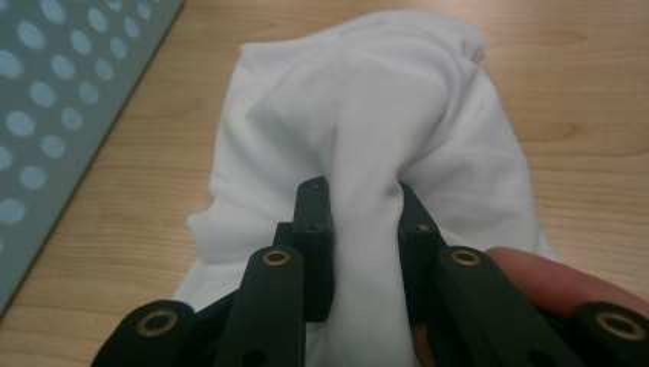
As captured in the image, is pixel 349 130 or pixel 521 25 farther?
pixel 521 25

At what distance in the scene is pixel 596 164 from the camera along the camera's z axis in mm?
133

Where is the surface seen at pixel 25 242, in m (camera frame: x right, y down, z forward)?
(-0.122, 0.024, 0.135)

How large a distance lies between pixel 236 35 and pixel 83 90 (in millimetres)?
86

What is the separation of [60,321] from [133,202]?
53 mm

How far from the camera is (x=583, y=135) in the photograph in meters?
0.139

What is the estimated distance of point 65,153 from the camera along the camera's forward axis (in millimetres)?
146

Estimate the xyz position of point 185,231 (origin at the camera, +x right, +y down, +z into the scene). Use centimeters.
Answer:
(-5.8, 2.1, 14.0)

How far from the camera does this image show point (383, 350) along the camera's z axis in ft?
0.229

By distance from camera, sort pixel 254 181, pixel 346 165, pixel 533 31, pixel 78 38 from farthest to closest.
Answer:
pixel 533 31, pixel 78 38, pixel 254 181, pixel 346 165

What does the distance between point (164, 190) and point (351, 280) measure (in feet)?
0.360

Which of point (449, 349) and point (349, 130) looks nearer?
point (449, 349)

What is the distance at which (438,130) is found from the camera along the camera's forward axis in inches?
3.72

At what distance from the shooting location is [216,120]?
167mm

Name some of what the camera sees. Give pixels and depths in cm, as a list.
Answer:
- basket wall (52, 98): 13.8 cm
- white cloth (368, 115): 9.5 cm

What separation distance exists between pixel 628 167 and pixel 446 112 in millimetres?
93

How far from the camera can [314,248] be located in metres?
0.074

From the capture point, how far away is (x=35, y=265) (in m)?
0.141
